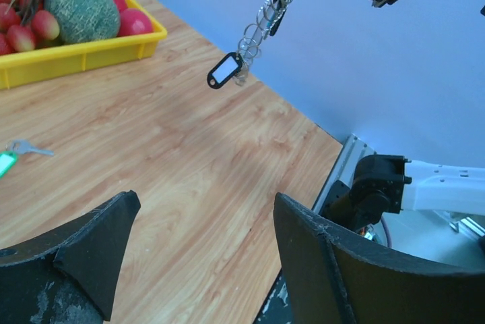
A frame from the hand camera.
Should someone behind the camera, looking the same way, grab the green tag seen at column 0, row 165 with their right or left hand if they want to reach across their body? right
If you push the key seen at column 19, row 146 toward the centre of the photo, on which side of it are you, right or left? left
